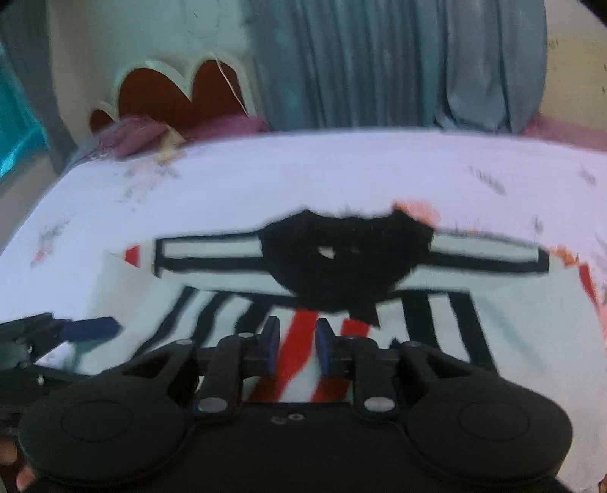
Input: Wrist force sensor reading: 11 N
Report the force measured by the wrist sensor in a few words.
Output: 11 N
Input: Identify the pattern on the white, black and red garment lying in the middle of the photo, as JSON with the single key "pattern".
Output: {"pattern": "stripes"}
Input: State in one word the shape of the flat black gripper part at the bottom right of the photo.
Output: Round
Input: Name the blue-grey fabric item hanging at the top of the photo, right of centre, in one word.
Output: Curtain
Input: How far off is the bed at pixel column 266, row 182 from whoever took this picture, in cm? Return JSON.
Output: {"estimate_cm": 35.3}
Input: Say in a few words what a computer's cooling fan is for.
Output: Removing heat from components
Input: Work out how far point column 396, row 226 is from the camera's viewpoint. Use cm. Return JSON.
Output: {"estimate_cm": 25.3}
